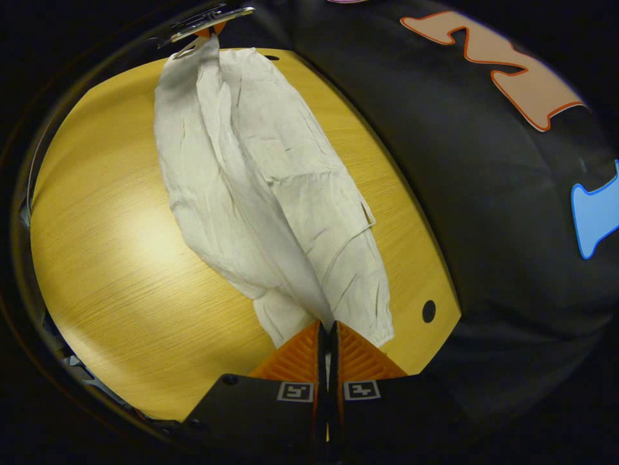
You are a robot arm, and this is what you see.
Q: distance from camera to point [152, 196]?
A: about 8 in
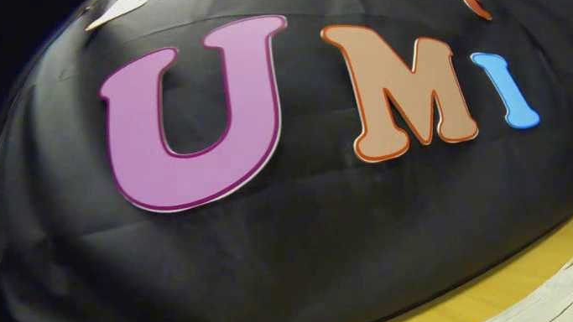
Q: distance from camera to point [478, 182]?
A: about 16 in
